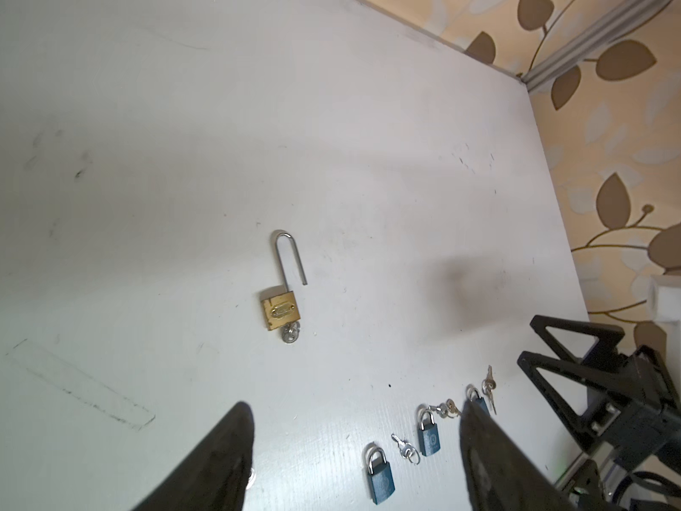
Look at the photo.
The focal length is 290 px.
sensor-to-key near (290, 343) distance: 26.7cm
camera depth of the surface at (367, 466): 27.6cm
the surface at (336, 418) z-depth: 27.3cm
